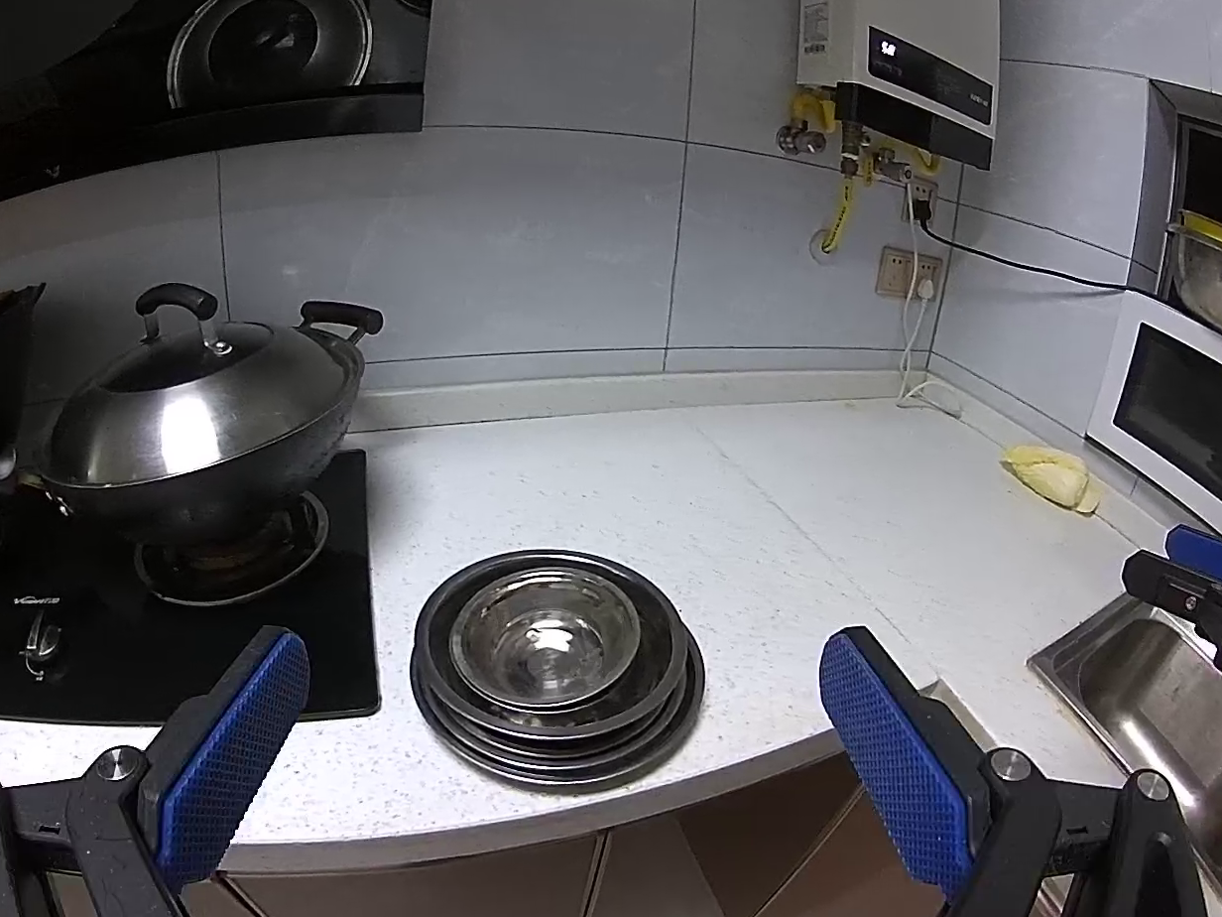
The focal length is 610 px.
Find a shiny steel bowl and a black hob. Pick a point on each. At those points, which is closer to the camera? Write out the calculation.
Shiny steel bowl: at (546, 638), depth ≈ 43.4 cm
Black hob: at (61, 633), depth ≈ 37.7 cm
Compare the depths: 37.7 < 43.4
Closer: black hob
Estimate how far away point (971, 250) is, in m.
0.86
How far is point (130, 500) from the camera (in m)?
0.35
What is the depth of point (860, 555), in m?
0.58
